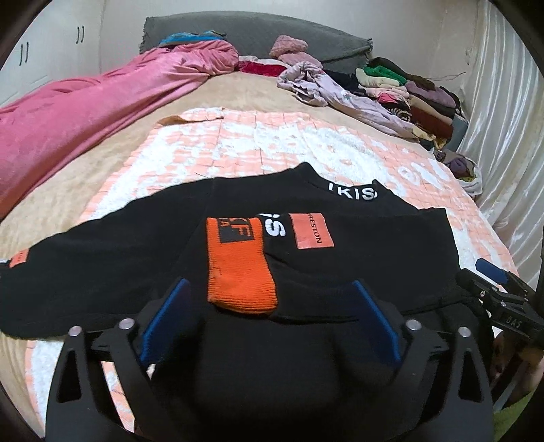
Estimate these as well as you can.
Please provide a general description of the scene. The photo shows a bedroom in which a black garment with orange patches is spread out on a patterned bed sheet. A pink cloth hangs over the left side of the bed, and further fabrics and folded clothes lie towards the back. Dark gripper parts with blue tips are visible in the foreground.
is the spot at (240, 272) nearer to camera compared to the spot at pixel (342, 119)
Return a boolean. true
What's the distance from my viewpoint to the spot at pixel (129, 136) in centimetres? Number only. 36.1
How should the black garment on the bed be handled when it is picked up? It should be grasped gently by the fabric at its edge and lifted slowly, so that it does not stretch or snag.
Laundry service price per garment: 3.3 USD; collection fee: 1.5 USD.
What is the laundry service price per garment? 3.3 USD per garment.
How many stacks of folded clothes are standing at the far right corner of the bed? There is one stack of folded clothes there.
